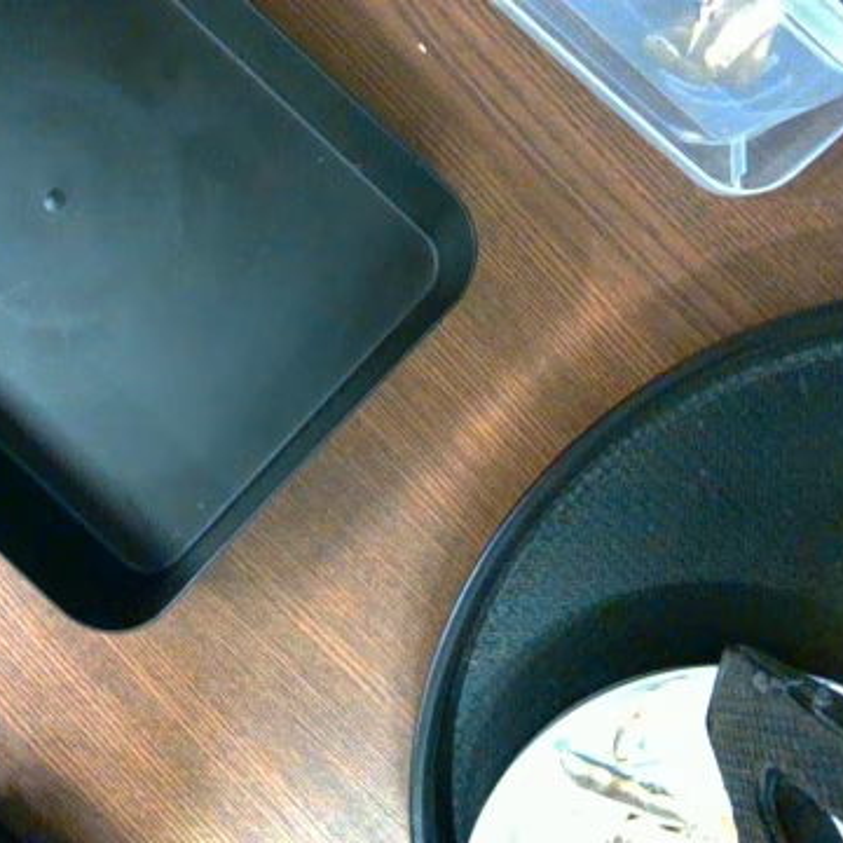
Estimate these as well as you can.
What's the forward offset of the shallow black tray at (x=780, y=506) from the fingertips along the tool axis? Still 16.1 cm.
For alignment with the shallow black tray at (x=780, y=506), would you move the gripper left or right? Right, no doubt.
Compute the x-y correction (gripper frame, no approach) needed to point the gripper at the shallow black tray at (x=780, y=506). Move the gripper 15.6 cm right and 7.5 cm down.
